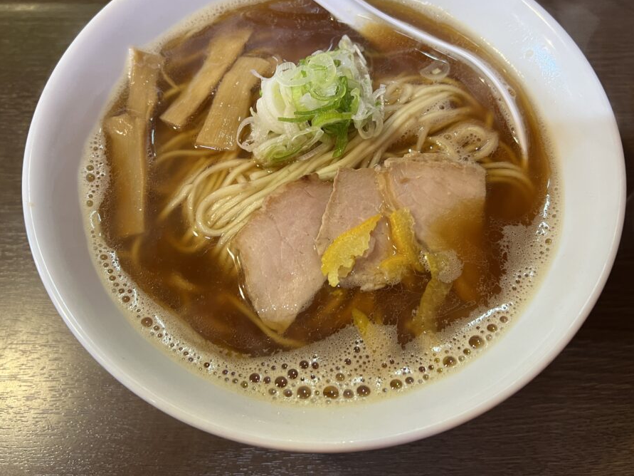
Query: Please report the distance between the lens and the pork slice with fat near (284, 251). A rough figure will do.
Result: 9 in
